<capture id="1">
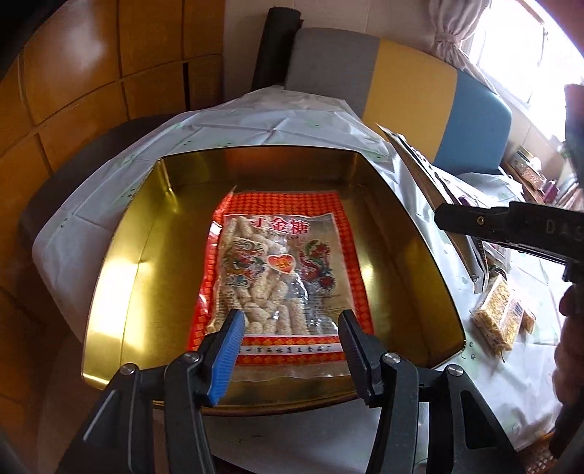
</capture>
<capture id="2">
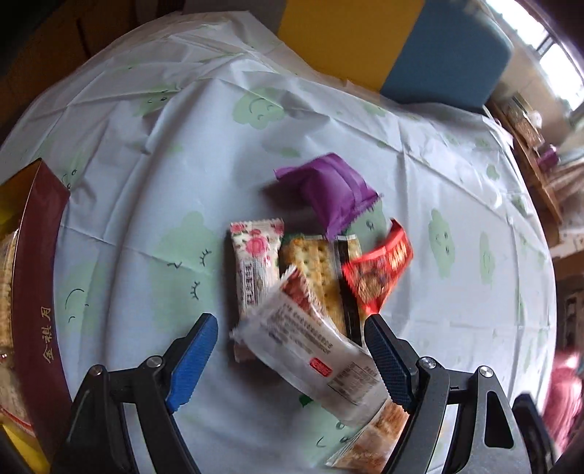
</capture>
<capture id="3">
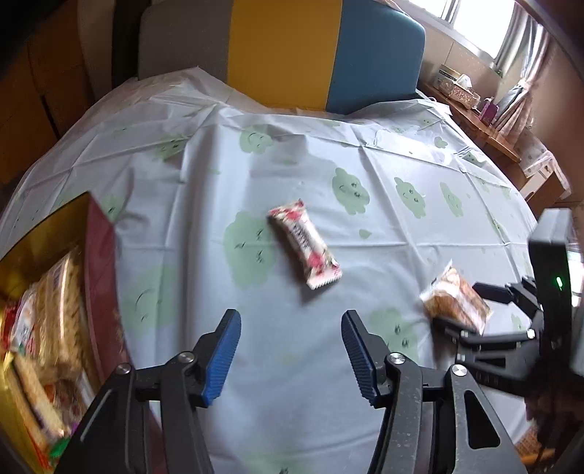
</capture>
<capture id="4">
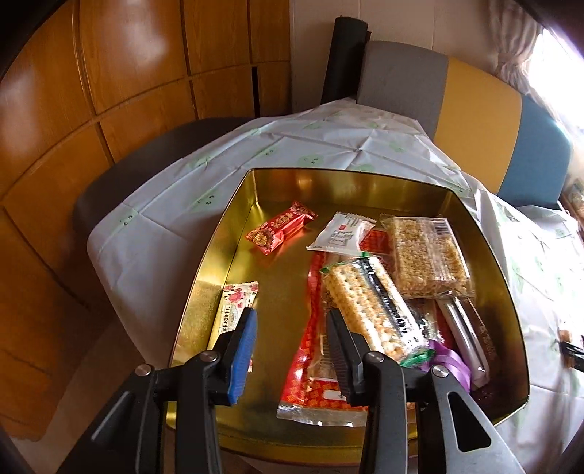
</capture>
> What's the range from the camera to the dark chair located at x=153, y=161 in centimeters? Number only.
44.2
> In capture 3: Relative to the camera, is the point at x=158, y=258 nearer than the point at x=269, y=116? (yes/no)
yes
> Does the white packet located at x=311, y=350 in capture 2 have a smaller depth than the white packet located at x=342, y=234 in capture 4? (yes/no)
yes
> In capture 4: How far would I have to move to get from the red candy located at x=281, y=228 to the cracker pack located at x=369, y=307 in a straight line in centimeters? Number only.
12.6
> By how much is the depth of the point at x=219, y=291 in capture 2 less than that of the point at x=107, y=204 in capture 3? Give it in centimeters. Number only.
6.1
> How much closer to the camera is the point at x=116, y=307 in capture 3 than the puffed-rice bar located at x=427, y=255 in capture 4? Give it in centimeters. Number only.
5.2
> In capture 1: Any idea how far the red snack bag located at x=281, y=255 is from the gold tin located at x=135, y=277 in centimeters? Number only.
15.1
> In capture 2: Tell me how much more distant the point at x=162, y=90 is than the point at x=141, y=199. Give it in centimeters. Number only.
4.3
